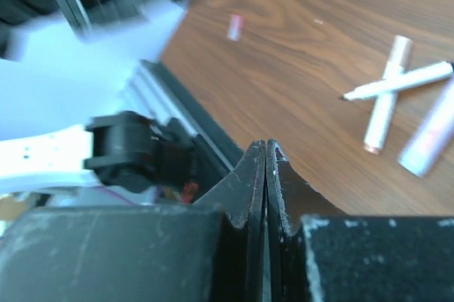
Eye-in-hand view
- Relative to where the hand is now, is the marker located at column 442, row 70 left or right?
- Right.
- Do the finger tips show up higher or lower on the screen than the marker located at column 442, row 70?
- Lower.
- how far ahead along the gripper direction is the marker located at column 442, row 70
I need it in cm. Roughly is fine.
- 15 cm.
